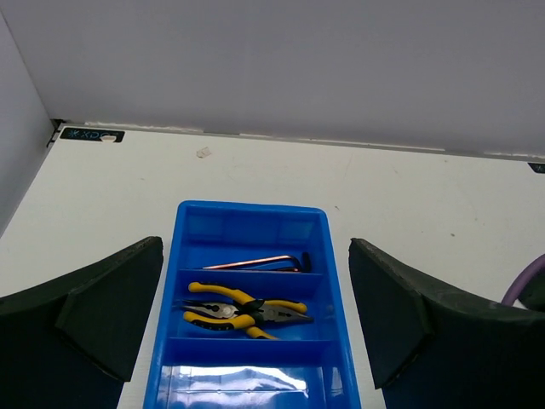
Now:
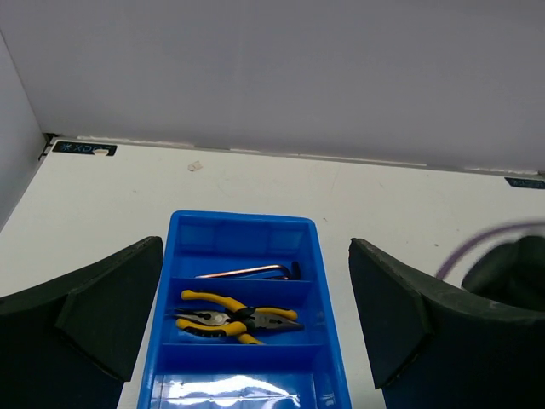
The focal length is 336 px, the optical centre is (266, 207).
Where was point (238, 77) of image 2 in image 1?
[248, 60]
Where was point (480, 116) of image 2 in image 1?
[505, 97]
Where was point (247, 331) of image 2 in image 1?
[255, 324]
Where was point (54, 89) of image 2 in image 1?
[60, 75]
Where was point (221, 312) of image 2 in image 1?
[230, 304]
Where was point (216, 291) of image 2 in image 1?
[224, 284]
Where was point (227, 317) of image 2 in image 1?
[236, 309]
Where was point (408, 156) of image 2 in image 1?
[425, 140]
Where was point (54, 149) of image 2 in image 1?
[61, 136]
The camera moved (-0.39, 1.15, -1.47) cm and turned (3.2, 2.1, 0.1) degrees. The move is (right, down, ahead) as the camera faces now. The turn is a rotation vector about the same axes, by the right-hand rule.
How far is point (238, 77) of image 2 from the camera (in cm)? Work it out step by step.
Match in image 1: (248, 60)
Lens distortion: small
Corrected for the turn = (248, 60) rotated by (-3.2, -2.1, -0.1) degrees = (236, 82)
Shift in y = 82 − 77 = 5 px, too small to triangulate
Depth ≈ 60.9 cm
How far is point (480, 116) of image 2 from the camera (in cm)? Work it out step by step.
Match in image 1: (505, 97)
Lens distortion: small
Corrected for the turn = (505, 97) rotated by (-3.2, -2.1, -0.1) degrees = (483, 119)
Shift in x = 483 − 480 = 3 px, too small to triangulate
Depth ≈ 70.7 cm
